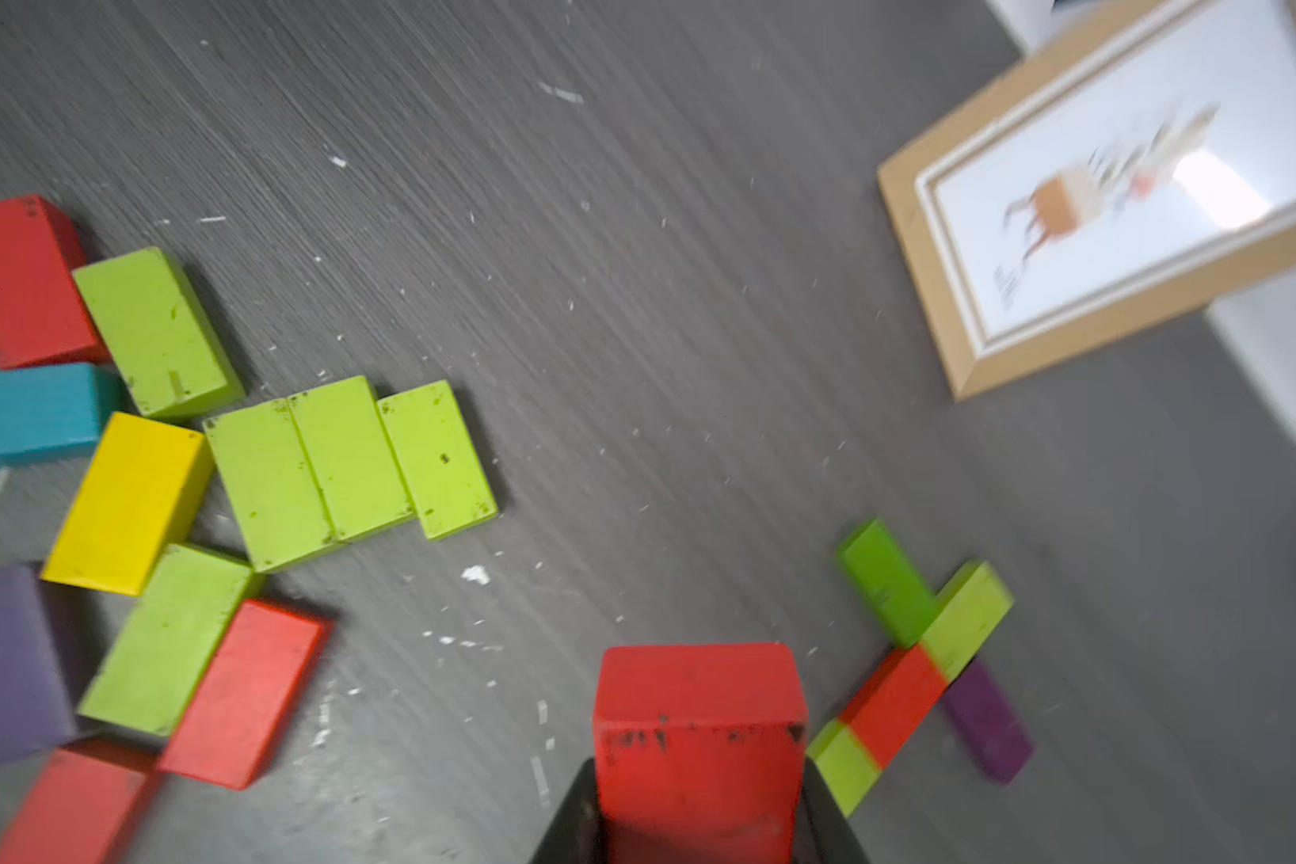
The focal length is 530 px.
The true width of the red building block near (893, 701) is 3.2 cm.
